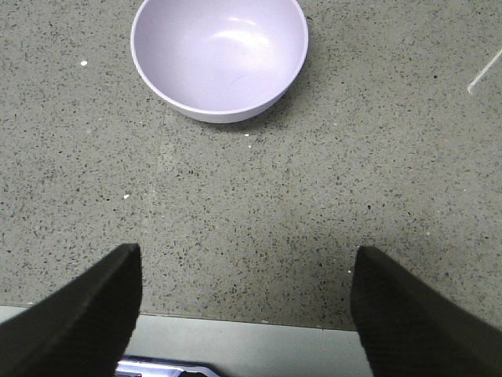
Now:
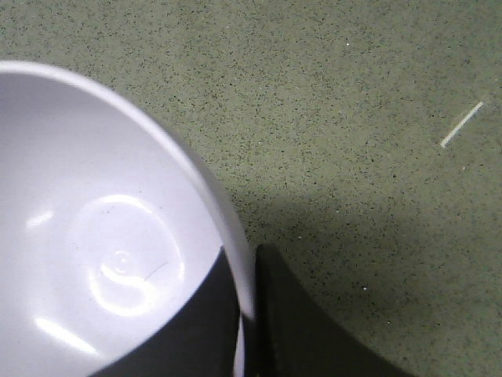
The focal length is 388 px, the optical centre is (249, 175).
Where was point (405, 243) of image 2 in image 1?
[447, 148]
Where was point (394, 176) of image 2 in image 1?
[435, 76]
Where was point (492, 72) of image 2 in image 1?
out of view
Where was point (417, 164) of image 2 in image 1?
[462, 64]
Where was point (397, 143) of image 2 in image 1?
[438, 41]
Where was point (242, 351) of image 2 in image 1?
moved
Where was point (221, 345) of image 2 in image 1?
on the gripper
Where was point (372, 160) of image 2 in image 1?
[409, 59]
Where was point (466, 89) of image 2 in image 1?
out of view
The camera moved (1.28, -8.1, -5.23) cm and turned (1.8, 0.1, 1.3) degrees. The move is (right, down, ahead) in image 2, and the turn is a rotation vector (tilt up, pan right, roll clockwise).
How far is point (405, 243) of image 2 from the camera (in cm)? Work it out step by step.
Match in image 1: (447, 148)
Lens distortion: small
With the camera's turn undone = (447, 148) rotated by (-1.8, -0.1, -1.3) degrees = (445, 156)
Parallax in y = 156 - 243 = -87 px
Pixels from centre = 156 - 175 = -19 px
Depth = (focal length * move down - pixels from centre * move ahead) / parallax = (388 * (-8.1) - (-19) * (-5.23)) / (-87) = (-3142.8 - 99.37) / (-87) = -3242.17 / (-87) = 37.3 cm
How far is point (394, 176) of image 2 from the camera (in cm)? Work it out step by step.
Match in image 1: (435, 76)
Lens distortion: small
With the camera's turn undone = (435, 76) rotated by (-1.8, -0.1, -1.3) degrees = (431, 85)
Parallax in y = 85 - 176 = -91 px
Pixels from centre = 85 - 175 = -90 px
Depth = (focal length * move down - pixels from centre * move ahead) / parallax = (388 * (-8.1) - (-90) * (-5.23)) / (-91) = (-3142.8 - 470.7) / (-91) = -3613.5 / (-91) = 39.7 cm
